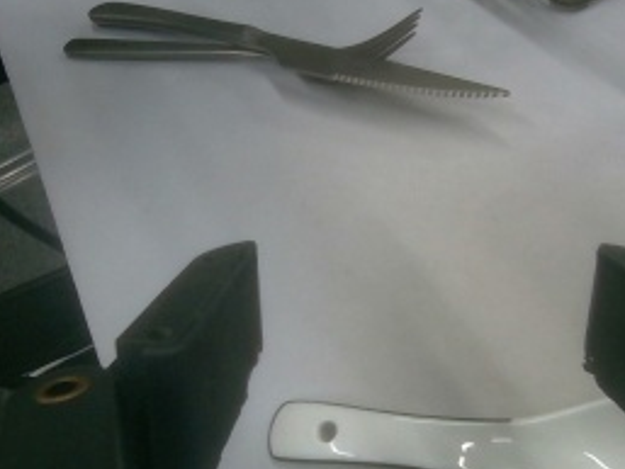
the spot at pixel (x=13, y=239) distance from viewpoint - 119.2cm
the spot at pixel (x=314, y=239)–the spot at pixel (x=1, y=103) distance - 152.5cm
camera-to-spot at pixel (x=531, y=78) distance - 21.8cm
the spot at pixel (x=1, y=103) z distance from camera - 145.7cm
